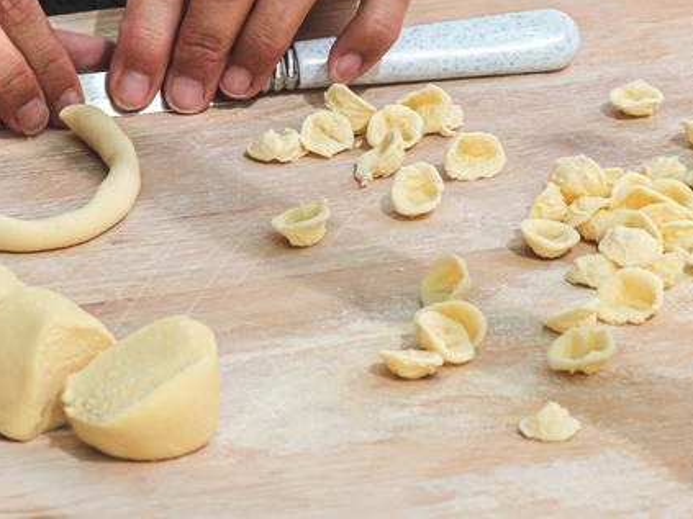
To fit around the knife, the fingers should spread 20 mm.
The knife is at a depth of 894 mm.
